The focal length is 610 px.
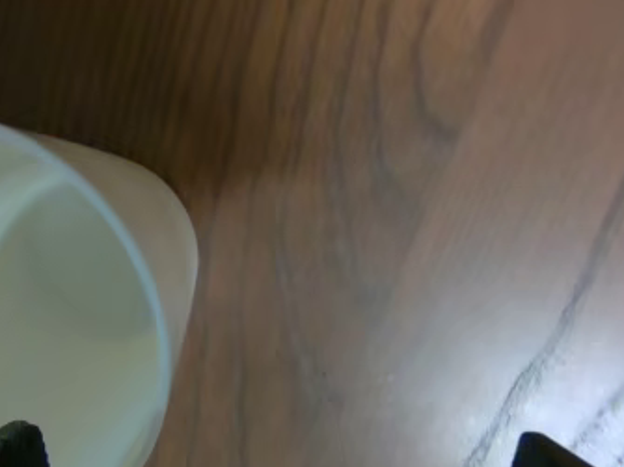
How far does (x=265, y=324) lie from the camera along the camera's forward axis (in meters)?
0.180

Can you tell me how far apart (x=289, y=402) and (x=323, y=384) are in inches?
0.47

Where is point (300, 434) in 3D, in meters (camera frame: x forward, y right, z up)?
(0.186, -0.004, -0.063)

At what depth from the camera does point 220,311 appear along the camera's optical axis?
0.588ft

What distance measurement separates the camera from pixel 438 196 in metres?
0.174

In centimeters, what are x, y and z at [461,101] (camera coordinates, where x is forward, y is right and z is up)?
(17.0, 4.0, 3.6)

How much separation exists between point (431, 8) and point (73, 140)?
105mm

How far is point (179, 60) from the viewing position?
16.7 centimetres

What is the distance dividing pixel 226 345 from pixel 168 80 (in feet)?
0.259

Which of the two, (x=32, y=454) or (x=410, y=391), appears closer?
(x=32, y=454)

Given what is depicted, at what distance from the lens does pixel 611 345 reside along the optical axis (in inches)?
7.17

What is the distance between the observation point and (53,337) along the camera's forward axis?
0.561ft

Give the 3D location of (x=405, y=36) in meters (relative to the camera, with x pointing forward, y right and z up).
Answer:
(0.167, 0.025, 0.053)

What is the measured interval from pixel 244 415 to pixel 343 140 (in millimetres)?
89

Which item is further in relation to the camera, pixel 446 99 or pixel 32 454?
pixel 446 99

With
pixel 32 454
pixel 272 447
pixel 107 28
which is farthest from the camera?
pixel 272 447

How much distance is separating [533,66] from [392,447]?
0.118 meters

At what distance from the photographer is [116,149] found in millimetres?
171

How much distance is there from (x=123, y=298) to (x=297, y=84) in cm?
8.0

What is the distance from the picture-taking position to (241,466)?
18.8cm

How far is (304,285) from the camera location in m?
0.178

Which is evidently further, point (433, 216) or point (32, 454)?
point (433, 216)

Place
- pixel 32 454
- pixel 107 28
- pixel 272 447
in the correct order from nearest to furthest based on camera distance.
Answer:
pixel 32 454
pixel 107 28
pixel 272 447
